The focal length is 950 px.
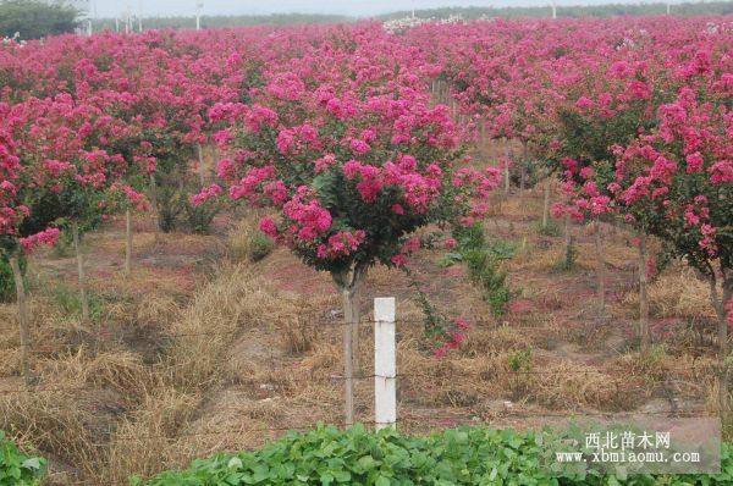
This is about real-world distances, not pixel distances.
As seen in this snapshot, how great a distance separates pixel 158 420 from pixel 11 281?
4.12 m

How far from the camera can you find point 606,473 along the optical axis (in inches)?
196

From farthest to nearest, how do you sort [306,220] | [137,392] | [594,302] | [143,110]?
1. [143,110]
2. [594,302]
3. [137,392]
4. [306,220]

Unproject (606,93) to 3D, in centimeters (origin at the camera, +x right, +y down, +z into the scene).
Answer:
(227, -141, 900)

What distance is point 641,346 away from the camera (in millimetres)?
8836

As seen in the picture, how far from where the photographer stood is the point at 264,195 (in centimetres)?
723

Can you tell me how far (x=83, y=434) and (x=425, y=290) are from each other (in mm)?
5131

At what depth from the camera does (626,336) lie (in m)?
9.52

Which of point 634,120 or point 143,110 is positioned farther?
point 143,110

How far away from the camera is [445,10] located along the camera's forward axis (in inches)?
2179

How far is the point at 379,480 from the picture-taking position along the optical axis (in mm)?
4715

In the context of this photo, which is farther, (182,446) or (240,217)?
(240,217)

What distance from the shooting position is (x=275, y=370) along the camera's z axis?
28.5 ft

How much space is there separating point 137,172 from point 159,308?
209 cm

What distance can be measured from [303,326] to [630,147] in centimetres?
369

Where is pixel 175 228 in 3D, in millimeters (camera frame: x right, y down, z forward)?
(-2946, -216, 14680)

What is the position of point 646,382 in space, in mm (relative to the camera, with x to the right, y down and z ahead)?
(2391, 1193, 8125)

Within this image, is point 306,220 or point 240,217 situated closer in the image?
point 306,220

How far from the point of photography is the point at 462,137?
8.57 m

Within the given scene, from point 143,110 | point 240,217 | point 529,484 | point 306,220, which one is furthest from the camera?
point 240,217

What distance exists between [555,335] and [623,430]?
446cm

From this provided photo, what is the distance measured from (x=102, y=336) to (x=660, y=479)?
20.4ft

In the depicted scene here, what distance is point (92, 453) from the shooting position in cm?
697
